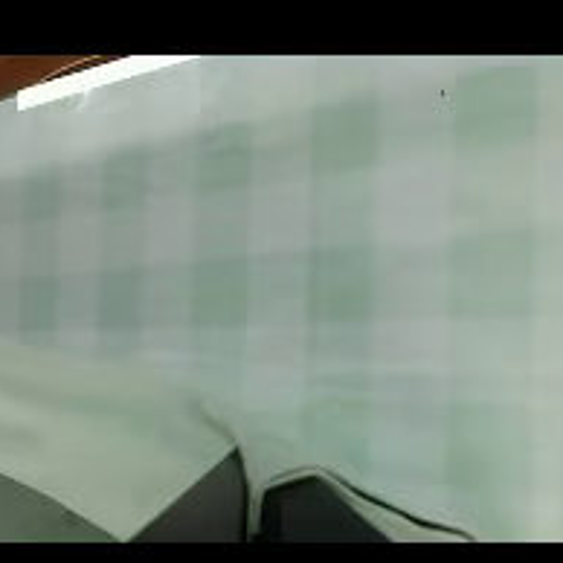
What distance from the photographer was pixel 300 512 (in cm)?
14.2

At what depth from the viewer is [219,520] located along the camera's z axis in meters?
0.136

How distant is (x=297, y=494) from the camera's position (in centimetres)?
15.4

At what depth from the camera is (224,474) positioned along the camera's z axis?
0.545 ft

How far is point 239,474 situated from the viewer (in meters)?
0.167

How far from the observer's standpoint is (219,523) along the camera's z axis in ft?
0.440

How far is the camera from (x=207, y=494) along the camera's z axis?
0.151 meters

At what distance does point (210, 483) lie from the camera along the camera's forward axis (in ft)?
0.527
